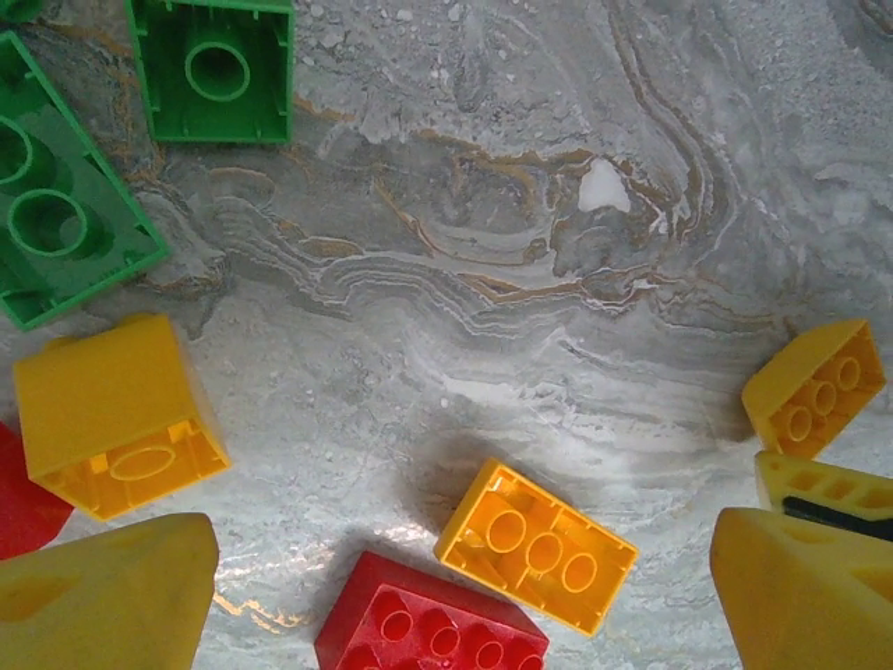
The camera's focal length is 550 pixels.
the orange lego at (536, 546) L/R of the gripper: right
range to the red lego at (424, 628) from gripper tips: 0.077 m
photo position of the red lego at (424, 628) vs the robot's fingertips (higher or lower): lower
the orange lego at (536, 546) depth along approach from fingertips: 0.055 m
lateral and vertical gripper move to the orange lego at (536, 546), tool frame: 0.024 m right, then 0.058 m down
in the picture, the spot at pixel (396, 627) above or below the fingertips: below
